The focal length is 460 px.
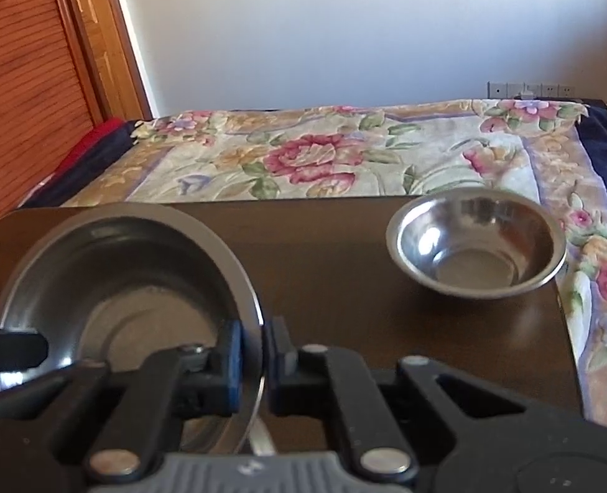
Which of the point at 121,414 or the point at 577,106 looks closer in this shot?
the point at 121,414

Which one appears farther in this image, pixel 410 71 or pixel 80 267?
pixel 410 71

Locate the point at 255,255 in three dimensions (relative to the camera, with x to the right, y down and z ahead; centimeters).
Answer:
(-4.2, 0.8, 40.1)

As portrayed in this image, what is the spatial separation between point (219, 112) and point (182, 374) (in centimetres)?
151.6

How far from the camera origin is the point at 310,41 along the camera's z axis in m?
1.97

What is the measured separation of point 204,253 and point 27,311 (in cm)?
8.4

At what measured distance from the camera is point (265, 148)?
125.2 centimetres

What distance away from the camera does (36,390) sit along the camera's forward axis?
0.08 metres

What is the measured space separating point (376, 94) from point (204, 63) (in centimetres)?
88.1

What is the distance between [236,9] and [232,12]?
2.6 centimetres

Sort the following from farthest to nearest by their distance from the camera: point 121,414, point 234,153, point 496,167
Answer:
1. point 234,153
2. point 496,167
3. point 121,414

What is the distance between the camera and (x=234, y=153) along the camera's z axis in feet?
4.14

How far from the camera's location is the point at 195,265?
164 mm

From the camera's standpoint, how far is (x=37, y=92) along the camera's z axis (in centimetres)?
109.5

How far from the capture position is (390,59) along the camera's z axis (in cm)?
192.1

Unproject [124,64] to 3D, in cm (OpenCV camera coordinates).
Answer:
(-91.8, -94.6, 213.7)

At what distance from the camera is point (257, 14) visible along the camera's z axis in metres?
1.96

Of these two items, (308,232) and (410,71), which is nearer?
(308,232)

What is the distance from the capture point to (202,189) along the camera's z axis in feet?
3.60

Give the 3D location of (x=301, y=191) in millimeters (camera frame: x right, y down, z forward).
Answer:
(-3, -122, 1028)

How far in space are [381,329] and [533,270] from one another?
116 millimetres

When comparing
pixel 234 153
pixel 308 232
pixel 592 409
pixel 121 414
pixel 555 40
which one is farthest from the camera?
pixel 555 40

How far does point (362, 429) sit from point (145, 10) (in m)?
2.49
